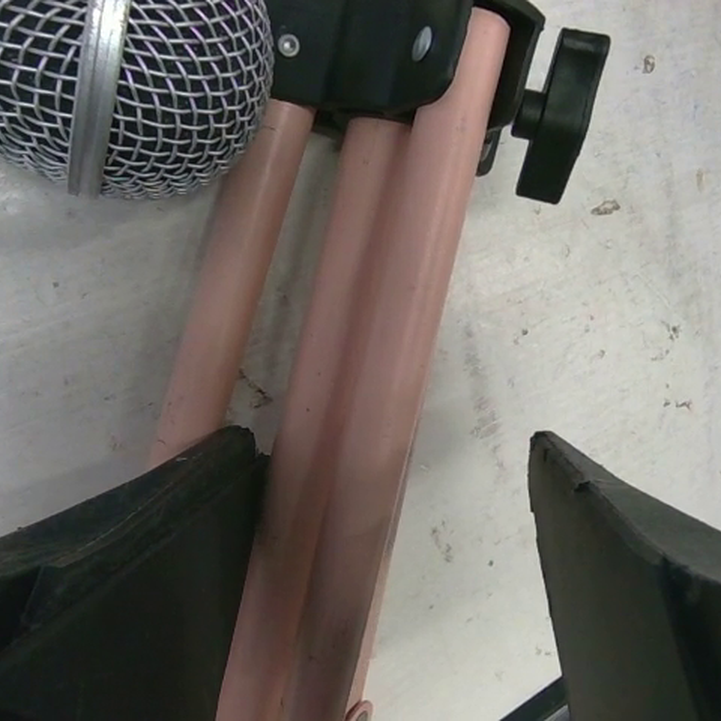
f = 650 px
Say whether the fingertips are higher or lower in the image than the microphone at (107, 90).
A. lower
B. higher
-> A. lower
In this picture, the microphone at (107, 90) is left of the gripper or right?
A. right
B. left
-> B. left
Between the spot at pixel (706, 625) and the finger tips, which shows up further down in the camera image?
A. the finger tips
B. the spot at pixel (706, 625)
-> B. the spot at pixel (706, 625)
